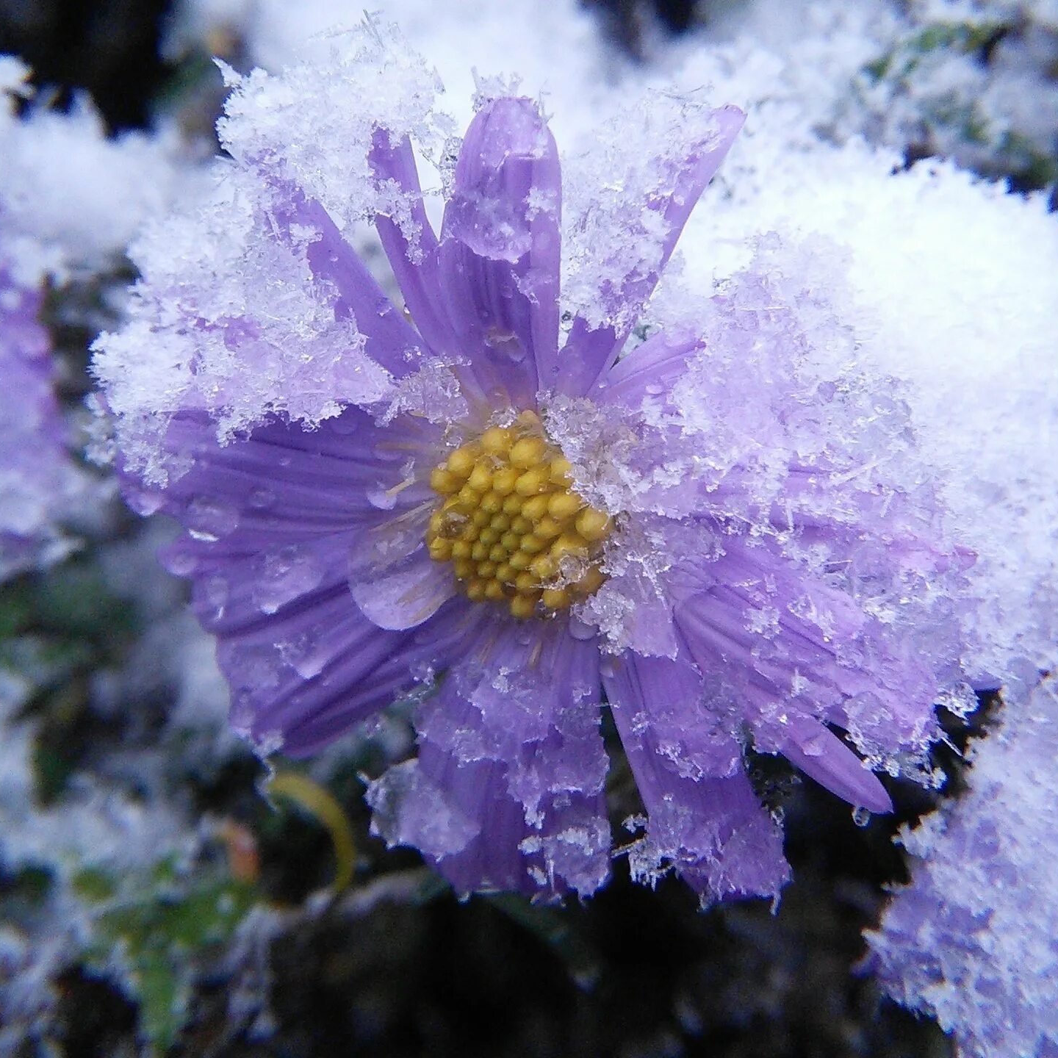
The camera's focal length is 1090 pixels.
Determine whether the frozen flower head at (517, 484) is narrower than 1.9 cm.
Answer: no
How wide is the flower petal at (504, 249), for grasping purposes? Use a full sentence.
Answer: To grasp the flower petal at (504, 249), the gripper must open about 0.5 cm.
